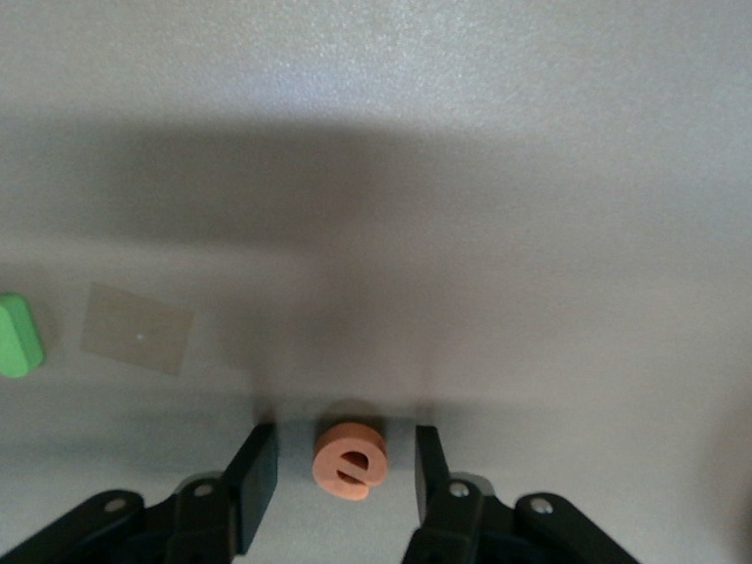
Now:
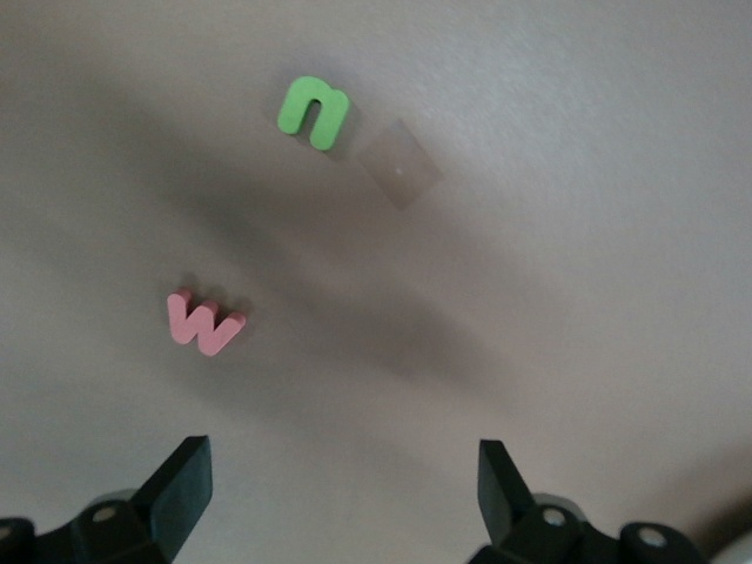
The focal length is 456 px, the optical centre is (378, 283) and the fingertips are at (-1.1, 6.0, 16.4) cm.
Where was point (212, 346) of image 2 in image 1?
out of view
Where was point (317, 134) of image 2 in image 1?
[3, 363]
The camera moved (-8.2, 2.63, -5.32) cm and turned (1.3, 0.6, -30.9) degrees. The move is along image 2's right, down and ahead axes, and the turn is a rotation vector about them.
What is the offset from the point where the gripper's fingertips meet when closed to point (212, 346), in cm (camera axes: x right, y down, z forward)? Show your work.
In image 1: out of view, so can't triangulate
Estimated depth ~ 21.7 cm
Right of the camera = (x - centre x) * depth / focal length = (212 - 378) * 21.7 / 456 = -7.9 cm
Down from the camera = (y - centre y) * depth / focal length = (346 - 283) * 21.7 / 456 = 3.0 cm
Offset = (right, down, depth) - fingertips = (-7.9, 3.0, 21.7) - (-1.1, 6.0, 16.4) = (-6.8, -3.0, 5.3) cm
Between the fingers? no
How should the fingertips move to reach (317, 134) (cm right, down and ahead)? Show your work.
In image 1: (3, 363)
Lens distortion: small
Corrected for the turn = (3, 363) rotated by (-1.3, -0.6, 30.9) degrees = (5, 167)
Disparity in x = 5 - 317 = -312 px
Pixels from centre = 5 - 378 = -373 px
Depth = (focal length * move right - pixels from centre * move ahead) / disparity = (456 * (-8.2) - (-373) * (-5.32)) / (-312) = (-3739.2 - 1984.36) / (-312) = -5723.56 / (-312) = 18.3 cm
Right of the camera = (x - centre x) * depth / focal length = (317 - 378) * 18.3 / 456 = -2.4 cm
Down from the camera = (y - centre y) * depth / focal length = (134 - 283) * 18.3 / 456 = -6.0 cm
Offset = (right, down, depth) - fingertips = (-2.4, -6.0, 18.3) - (-1.1, 6.0, 16.4) = (-1.3, -12.0, 1.9) cm
Between the fingers? no
